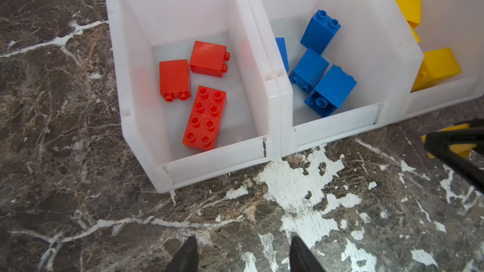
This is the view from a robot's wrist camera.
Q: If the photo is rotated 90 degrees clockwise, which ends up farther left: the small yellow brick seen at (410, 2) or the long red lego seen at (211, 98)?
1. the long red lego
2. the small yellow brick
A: 1
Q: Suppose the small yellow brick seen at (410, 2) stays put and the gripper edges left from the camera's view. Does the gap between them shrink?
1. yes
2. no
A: 2
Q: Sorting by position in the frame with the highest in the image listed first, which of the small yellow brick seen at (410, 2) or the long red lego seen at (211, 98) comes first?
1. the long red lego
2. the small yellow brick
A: 2
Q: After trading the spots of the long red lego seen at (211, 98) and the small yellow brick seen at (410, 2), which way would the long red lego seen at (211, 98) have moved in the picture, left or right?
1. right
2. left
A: 1
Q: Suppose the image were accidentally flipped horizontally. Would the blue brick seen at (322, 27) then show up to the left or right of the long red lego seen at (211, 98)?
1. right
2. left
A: 2
